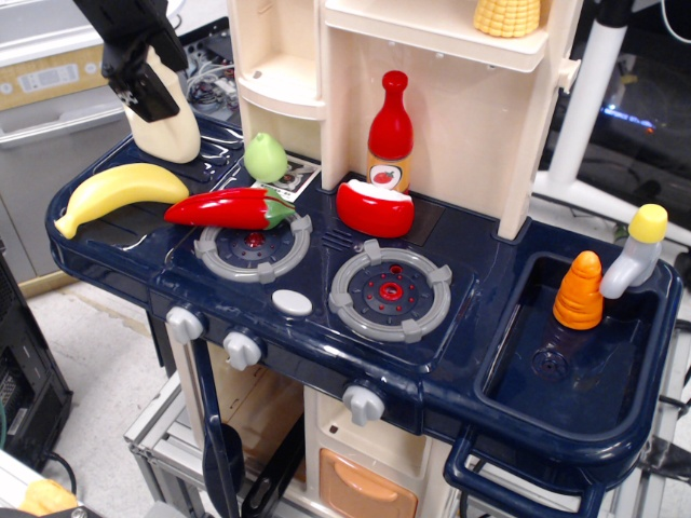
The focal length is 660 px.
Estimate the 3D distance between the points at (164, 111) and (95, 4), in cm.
8.8
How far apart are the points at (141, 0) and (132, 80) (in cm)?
5.4
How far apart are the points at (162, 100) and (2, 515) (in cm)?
30.6
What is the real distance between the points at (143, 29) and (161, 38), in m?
0.06
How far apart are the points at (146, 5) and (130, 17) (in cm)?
1.6
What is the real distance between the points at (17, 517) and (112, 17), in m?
0.33
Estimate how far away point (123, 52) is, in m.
0.45
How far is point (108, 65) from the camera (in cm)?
44.5
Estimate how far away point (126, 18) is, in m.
0.45
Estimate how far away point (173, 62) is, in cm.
53.0
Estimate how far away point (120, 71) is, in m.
0.46
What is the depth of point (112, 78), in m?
0.45
